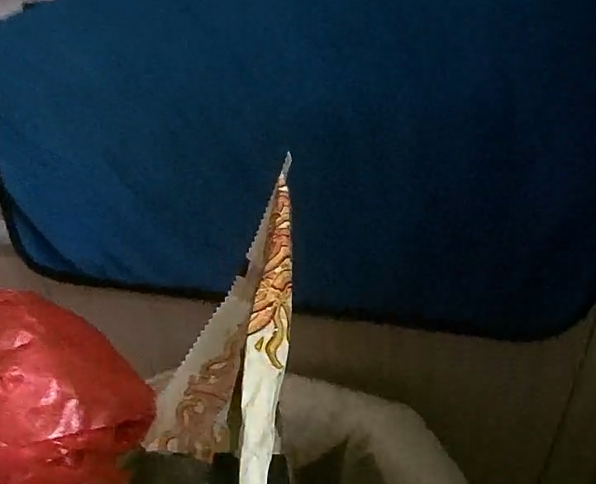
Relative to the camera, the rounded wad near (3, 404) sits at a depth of 5.2 inches.
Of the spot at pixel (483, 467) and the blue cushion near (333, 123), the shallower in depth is the blue cushion near (333, 123).
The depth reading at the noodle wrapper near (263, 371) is 3.9 inches.
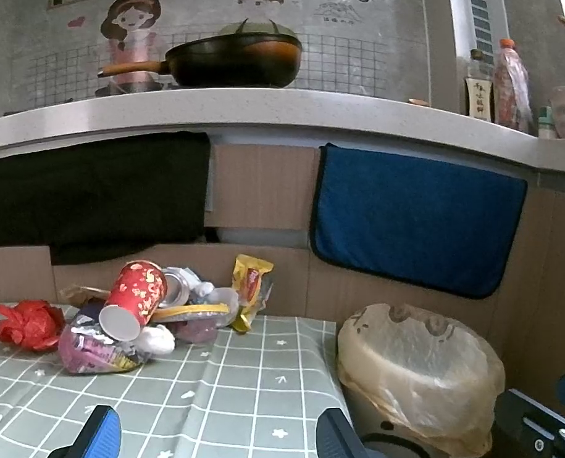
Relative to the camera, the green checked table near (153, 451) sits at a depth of 10.4 inches.
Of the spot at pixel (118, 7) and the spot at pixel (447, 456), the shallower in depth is the spot at pixel (447, 456).
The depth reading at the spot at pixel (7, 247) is 22.0 inches.
